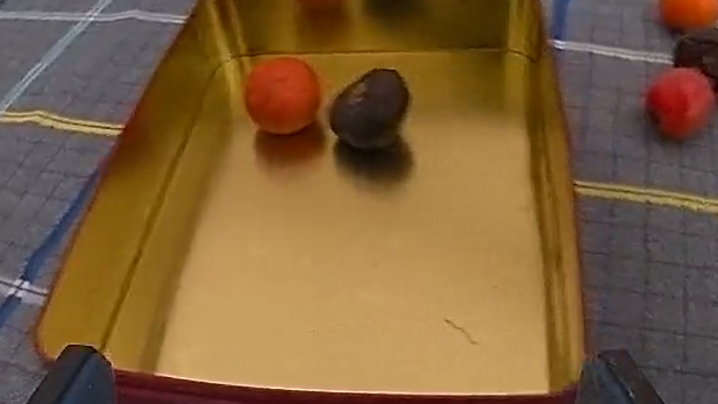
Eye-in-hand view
In the real world, how wide is the orange fruit at [278, 91]? Use millimetres. A rough figure will do. Tell me briefly.
Answer: Probably around 36 millimeters.
Estimate the dark brown fruit at [369, 112]'s real width, not how big it looks in the image. Use millimetres. A rough figure will do. Tell me briefly.
Answer: 33 millimeters or so.
Measure the straight-line distance from the orange fruit at [278, 91] to the dark brown fruit at [369, 112]. Use millimetres. A rough figure will do. Tell me briefly.
Answer: They're about 46 millimeters apart.
